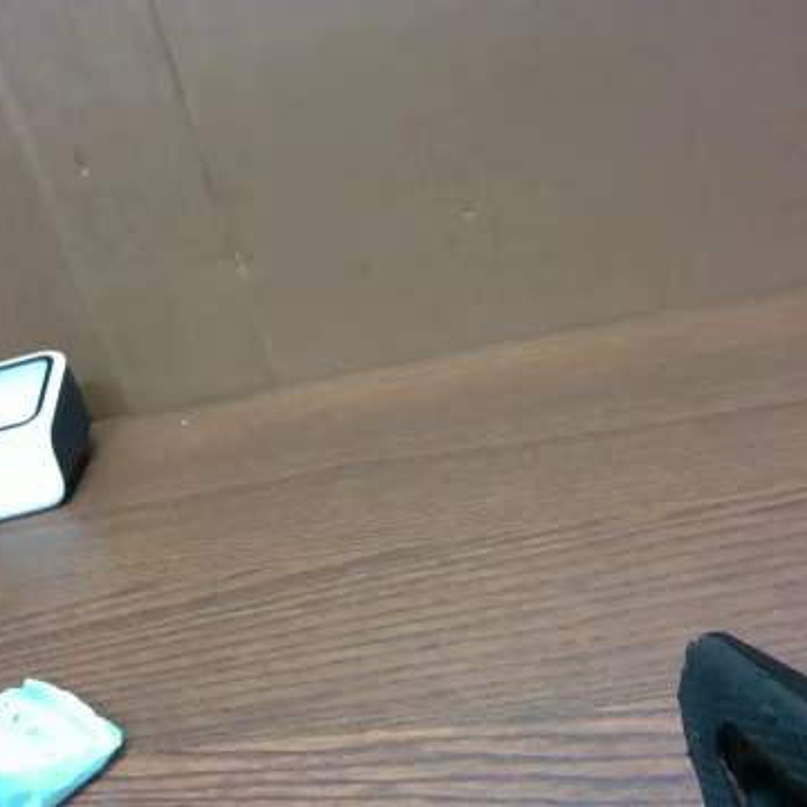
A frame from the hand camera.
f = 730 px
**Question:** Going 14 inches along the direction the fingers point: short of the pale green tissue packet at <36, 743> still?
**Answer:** nope

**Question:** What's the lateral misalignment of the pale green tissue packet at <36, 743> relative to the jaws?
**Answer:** 0.133 metres left, roughly.

